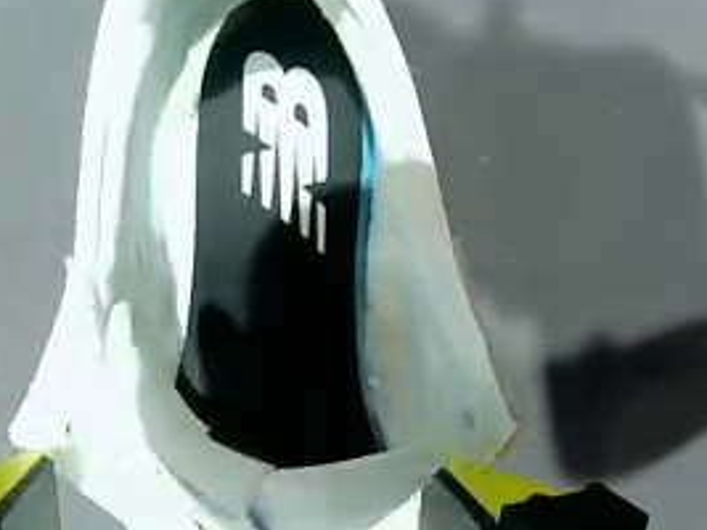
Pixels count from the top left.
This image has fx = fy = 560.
Quick one: depth of point column 544, row 152, in mm?
I'd estimate 215mm.
I'd like the distance from the camera to point column 605, row 170. [mm]
Close to 217mm.
What's the camera depth reading for point column 14, row 30, in mm?
Maybe 191mm.
camera to point column 19, row 54 distance pls
[mm]
Around 193mm.
